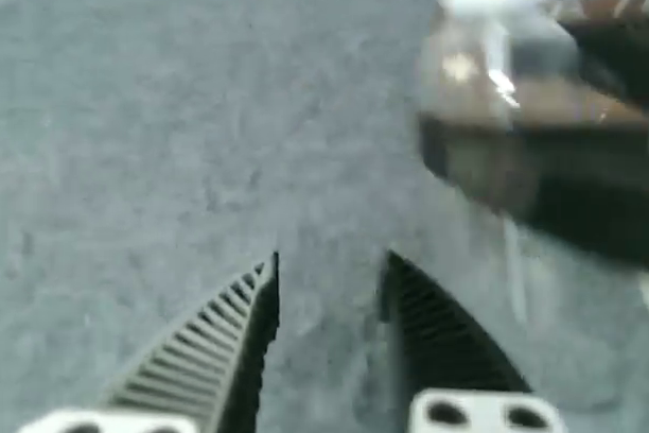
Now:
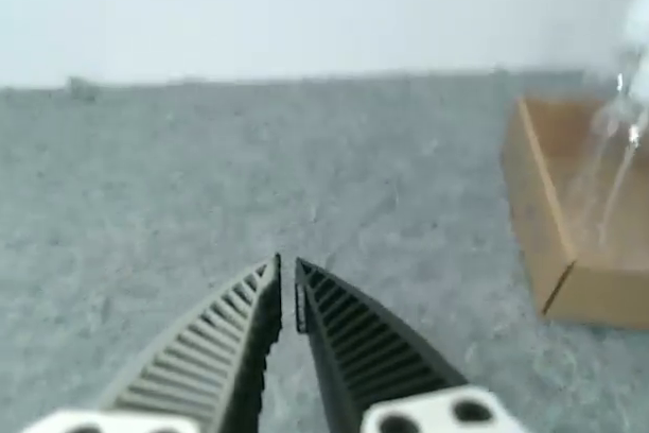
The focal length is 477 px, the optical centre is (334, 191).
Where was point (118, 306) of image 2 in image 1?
[40, 240]
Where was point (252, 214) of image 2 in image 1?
[174, 132]
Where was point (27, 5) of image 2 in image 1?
out of view
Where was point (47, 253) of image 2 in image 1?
out of view
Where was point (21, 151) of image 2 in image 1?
out of view
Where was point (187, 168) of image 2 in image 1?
[95, 85]
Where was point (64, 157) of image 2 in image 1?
out of view
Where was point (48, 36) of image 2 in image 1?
out of view
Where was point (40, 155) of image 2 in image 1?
out of view
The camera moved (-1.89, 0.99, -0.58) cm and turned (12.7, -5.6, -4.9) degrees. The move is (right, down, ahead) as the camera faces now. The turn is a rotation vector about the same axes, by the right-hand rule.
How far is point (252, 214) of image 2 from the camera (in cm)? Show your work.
Same point in image 1: (174, 132)
Lens distortion: small
Without the rotation = (174, 132) rotated by (-12.7, 5.6, 4.9) degrees = (226, 227)
Shift in x = 226 - 252 = -26 px
Pixels from centre = 226 - 334 = -108 px
Depth = (focal length * move right - pixels from centre * move ahead) / shift = (477 * (-1.89) - (-108) * (-0.58)) / (-26) = (-901.53 - 62.64) / (-26) = -964.17 / (-26) = 37.1 cm
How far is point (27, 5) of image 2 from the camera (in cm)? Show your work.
Same point in image 1: out of view, so can't triangulate
Depth by eye: about 49.5 cm
